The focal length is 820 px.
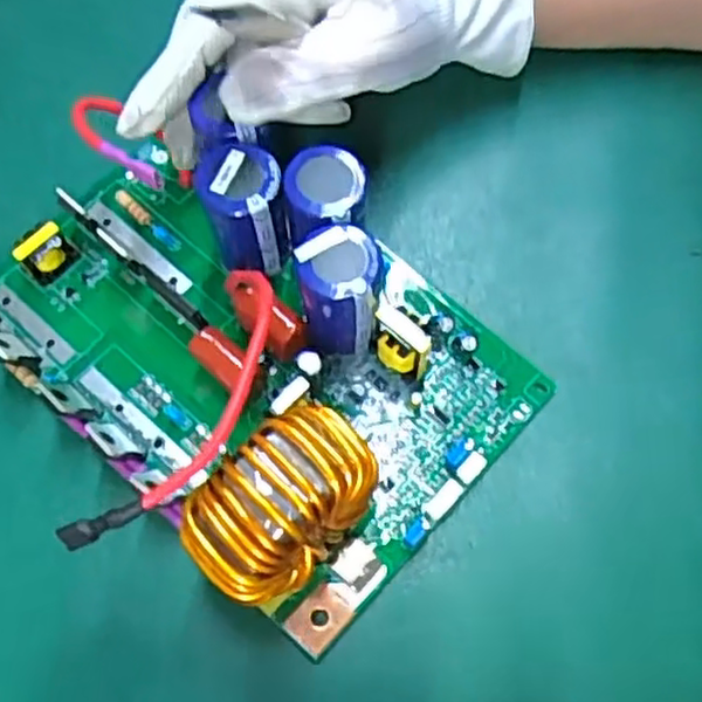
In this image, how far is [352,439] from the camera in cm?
27.2

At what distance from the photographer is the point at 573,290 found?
0.342 meters

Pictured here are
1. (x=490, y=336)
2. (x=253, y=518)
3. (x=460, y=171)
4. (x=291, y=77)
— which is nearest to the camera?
(x=253, y=518)

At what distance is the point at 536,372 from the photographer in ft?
1.057

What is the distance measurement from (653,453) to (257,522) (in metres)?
0.159

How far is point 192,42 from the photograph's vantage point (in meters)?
0.292

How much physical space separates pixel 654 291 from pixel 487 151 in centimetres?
9.5

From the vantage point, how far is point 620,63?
14.95 inches

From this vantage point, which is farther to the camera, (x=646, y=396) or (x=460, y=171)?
(x=460, y=171)

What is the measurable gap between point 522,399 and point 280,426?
0.360ft

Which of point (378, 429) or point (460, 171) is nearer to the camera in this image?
point (378, 429)

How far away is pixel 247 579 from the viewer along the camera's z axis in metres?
0.246

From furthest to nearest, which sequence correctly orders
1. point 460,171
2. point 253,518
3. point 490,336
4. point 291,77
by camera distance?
point 460,171 → point 490,336 → point 291,77 → point 253,518

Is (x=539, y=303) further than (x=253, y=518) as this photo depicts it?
Yes

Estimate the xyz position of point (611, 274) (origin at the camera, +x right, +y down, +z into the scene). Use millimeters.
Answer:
(110, -32, 344)

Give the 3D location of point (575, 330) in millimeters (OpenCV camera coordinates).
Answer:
(92, -8, 332)

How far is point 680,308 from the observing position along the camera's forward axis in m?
0.334

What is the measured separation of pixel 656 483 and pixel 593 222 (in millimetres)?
117

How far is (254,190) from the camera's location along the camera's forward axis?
29.3 cm

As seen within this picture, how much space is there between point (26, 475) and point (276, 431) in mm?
119

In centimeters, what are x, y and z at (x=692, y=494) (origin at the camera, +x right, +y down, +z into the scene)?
(13.0, 5.4, 30.4)

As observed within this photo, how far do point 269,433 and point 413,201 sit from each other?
0.474 feet

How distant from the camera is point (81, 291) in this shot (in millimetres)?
335
